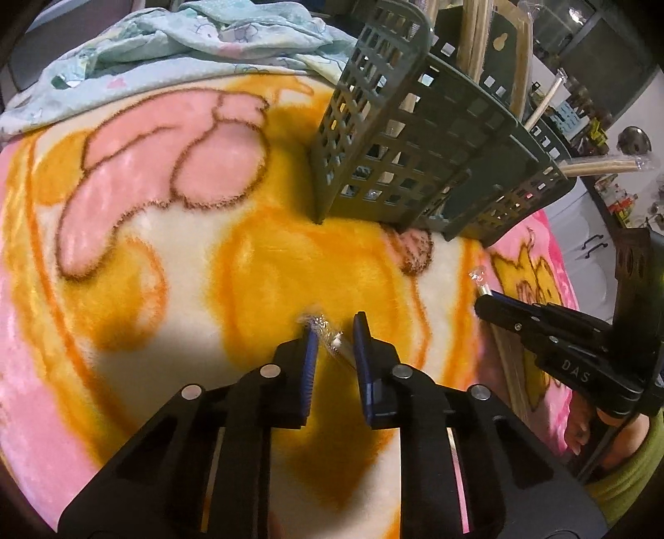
The distance between the camera and the spot at 141,174 comes out to 0.11 metres.
In the depth comparison of the spot at 486,176 and the spot at 334,424, the closer one is the spot at 334,424.
Of the two, the spot at 257,334 and the spot at 409,233, the farther is the spot at 409,233.
Between the spot at 328,75 and the spot at 178,332, the one closer to the camera is the spot at 178,332.
The distance from the spot at 257,334 to the spot at 178,332 is 0.04 metres.
The 3D distance between the spot at 334,424 and the spot at 486,176 comes to 0.16 metres.
